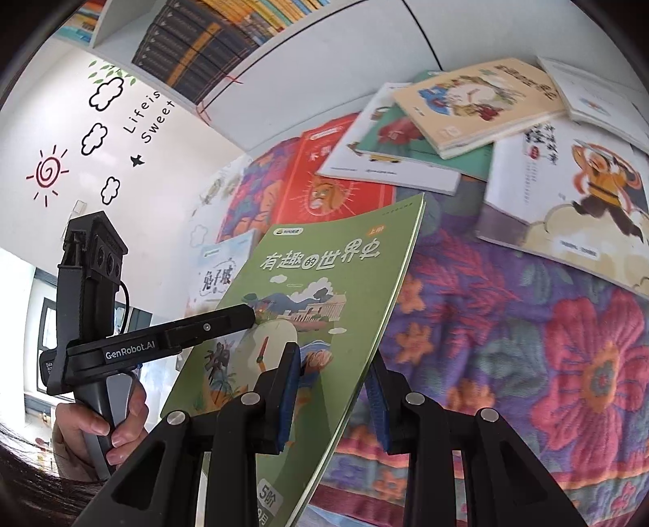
how far away is the spot at pixel [323, 433] from the camera in this shot
[metres]
roughly 0.092 m

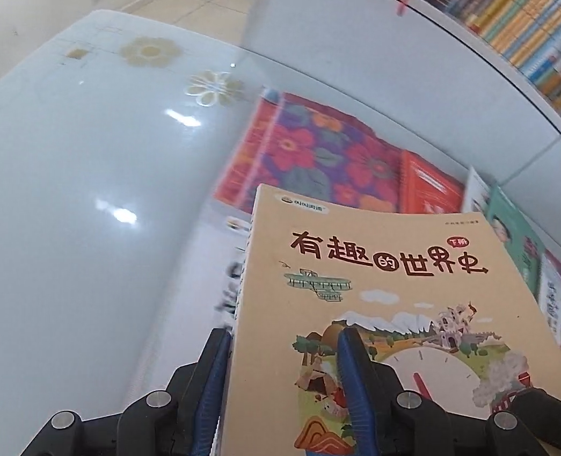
how far away is the spot at pixel [94, 431] from the camera in this shot
[metres]
roughly 0.062 m

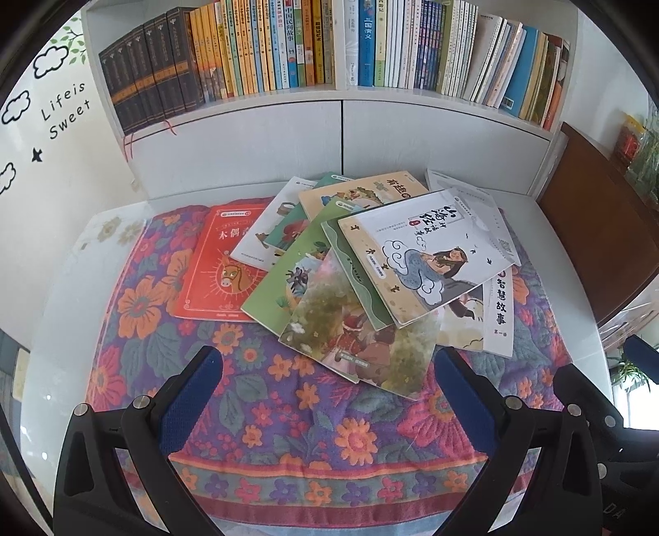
how far away is the spot at pixel [280, 106] from the camera in this shot
[metres]
roughly 0.367 m

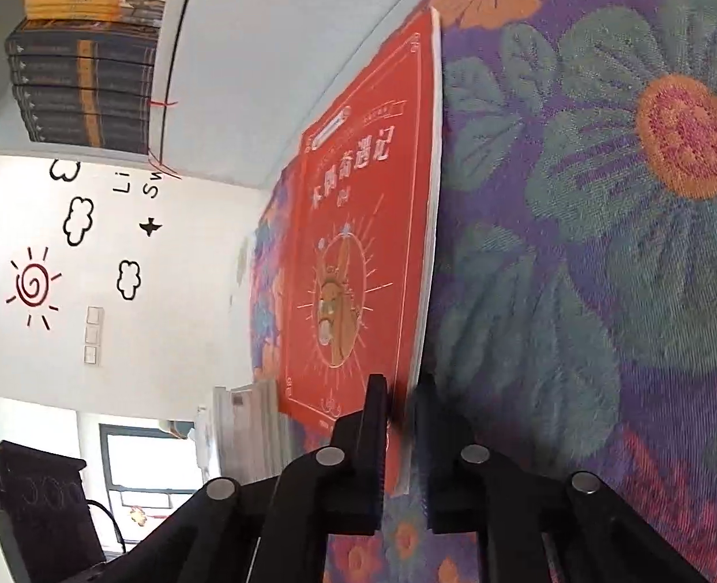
how far away is the spot at pixel [111, 208] from the camera in this shot
[metres]
roughly 1.394 m

